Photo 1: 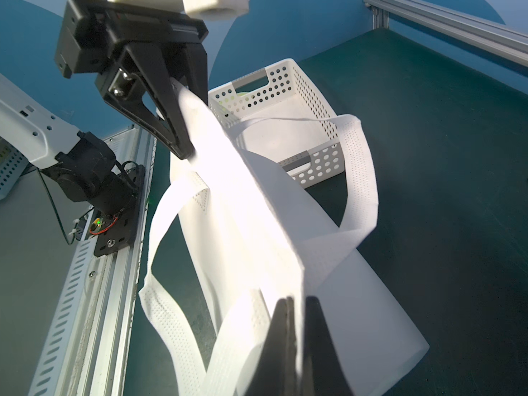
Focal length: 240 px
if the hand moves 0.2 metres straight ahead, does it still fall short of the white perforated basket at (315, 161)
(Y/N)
Y
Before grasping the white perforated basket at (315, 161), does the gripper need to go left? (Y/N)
N
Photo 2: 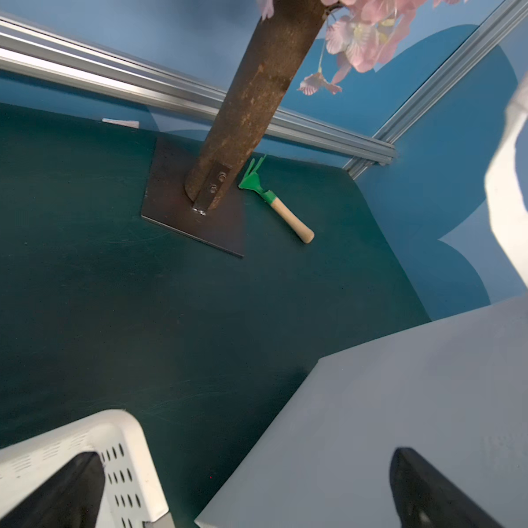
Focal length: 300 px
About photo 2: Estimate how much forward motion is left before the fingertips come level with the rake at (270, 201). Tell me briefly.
About 0.415 metres.
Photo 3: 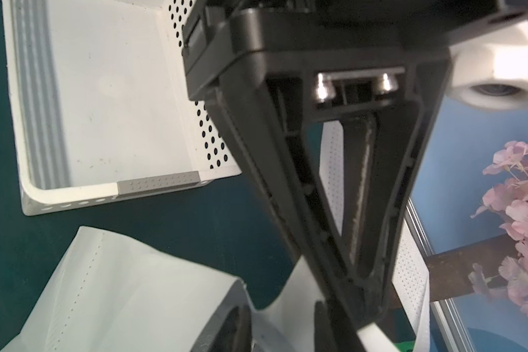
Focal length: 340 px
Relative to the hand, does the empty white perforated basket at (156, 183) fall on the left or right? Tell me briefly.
left
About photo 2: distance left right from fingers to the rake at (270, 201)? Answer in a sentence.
It's 0.035 metres to the right.
